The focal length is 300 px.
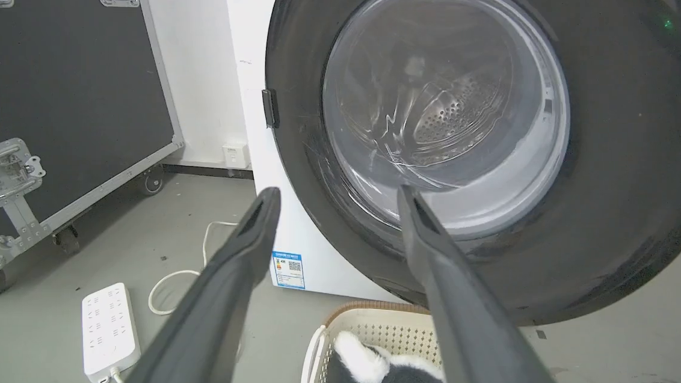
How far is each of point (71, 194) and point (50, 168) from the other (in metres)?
0.095

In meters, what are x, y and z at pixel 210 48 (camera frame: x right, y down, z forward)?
(-0.464, -0.512, 1.031)

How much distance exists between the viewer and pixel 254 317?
0.684m

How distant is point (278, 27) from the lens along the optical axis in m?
0.402

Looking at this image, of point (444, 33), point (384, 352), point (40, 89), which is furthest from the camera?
point (40, 89)

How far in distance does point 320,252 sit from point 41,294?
0.771 metres

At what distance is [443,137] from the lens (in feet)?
1.610

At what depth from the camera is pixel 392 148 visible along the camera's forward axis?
51.9 cm

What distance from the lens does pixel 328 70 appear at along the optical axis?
1.474 ft

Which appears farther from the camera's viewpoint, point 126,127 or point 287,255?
point 126,127

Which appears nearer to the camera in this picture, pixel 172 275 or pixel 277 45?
pixel 277 45

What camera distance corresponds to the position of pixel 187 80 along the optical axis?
1.113m

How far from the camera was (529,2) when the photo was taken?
34.6 cm

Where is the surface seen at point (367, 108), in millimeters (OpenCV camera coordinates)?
(45, -139, 490)

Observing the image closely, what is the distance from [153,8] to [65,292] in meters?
0.945

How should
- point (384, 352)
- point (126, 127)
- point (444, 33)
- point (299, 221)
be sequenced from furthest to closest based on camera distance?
point (126, 127)
point (299, 221)
point (384, 352)
point (444, 33)

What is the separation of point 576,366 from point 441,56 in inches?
25.35

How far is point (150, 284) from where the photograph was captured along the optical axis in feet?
2.571

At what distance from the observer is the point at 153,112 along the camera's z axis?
108.3cm

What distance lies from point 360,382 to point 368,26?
0.525 metres

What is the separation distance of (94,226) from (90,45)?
594 mm

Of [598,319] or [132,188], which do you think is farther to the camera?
[132,188]

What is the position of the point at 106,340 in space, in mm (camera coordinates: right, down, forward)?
(-487, 312, 617)
